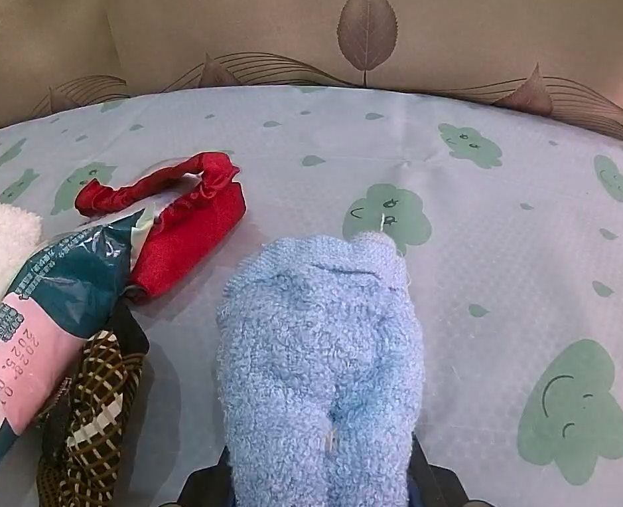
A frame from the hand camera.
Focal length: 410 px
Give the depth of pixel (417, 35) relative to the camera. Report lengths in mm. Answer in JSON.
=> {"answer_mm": 304}
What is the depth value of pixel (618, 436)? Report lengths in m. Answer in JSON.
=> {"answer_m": 0.107}
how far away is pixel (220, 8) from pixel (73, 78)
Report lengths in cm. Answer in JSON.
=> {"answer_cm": 20.7}
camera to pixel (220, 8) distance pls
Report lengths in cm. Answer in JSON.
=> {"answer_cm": 32.1}
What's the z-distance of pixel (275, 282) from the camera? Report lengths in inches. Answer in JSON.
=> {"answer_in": 4.2}
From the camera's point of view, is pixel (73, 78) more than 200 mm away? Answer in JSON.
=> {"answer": true}
